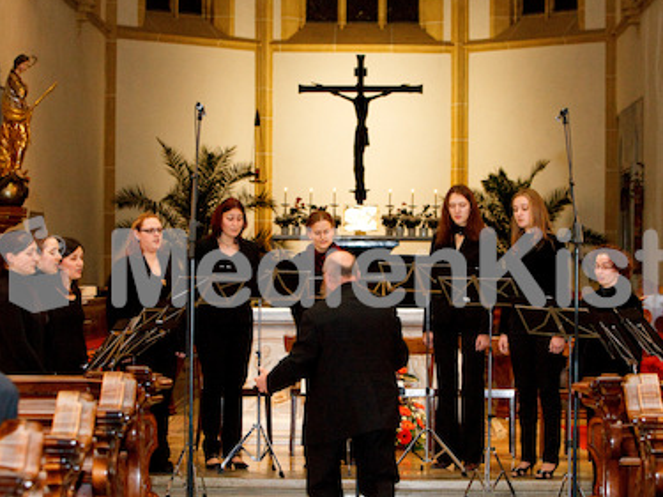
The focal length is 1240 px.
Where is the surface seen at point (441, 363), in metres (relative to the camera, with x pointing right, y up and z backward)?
(0.64, -0.68, -7.28)

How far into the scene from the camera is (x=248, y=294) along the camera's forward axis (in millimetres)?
6707

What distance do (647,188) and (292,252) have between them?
4762 mm

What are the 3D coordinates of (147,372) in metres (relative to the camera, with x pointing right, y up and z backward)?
(-0.73, -0.49, -4.91)

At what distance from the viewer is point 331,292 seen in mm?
5674

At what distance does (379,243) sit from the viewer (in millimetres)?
13441

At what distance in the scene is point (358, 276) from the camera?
577 cm

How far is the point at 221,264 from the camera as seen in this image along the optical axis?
7085 millimetres

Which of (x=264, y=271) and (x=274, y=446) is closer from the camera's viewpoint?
(x=264, y=271)

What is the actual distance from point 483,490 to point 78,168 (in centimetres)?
899

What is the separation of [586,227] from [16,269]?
11463 millimetres

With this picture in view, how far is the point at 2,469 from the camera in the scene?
8.59 ft

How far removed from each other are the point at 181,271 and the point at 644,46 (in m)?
9.16

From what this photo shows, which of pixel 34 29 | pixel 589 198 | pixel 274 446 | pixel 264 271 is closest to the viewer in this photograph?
pixel 264 271

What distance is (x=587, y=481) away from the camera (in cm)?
716

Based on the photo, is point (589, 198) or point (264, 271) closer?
point (264, 271)

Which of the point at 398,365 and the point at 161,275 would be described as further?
the point at 161,275

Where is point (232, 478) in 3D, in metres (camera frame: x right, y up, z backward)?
(-0.57, -1.32, -7.15)

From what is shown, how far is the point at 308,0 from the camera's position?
1772 cm

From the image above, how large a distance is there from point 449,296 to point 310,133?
10.7 metres

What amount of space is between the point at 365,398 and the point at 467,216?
1.96 meters

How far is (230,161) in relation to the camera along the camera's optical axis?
16.9 meters

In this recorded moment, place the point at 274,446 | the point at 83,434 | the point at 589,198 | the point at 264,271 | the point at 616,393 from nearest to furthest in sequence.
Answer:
the point at 83,434 → the point at 616,393 → the point at 264,271 → the point at 274,446 → the point at 589,198
